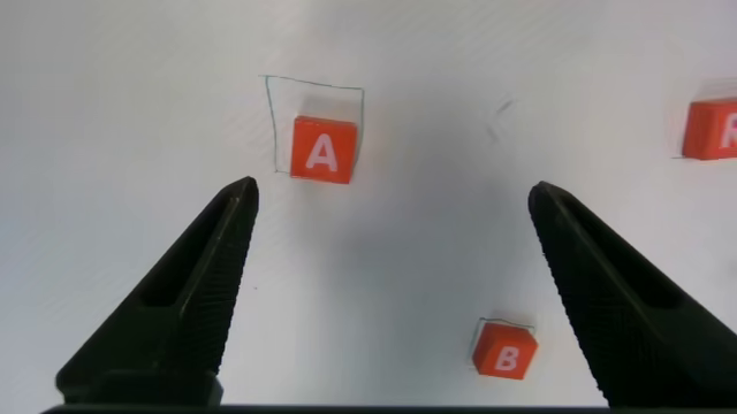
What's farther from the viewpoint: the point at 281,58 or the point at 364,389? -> point at 364,389
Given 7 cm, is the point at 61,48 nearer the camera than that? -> No.
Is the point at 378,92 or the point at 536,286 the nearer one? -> point at 378,92
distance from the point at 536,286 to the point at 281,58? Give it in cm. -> 19.8
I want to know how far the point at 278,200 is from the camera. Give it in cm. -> 20.3
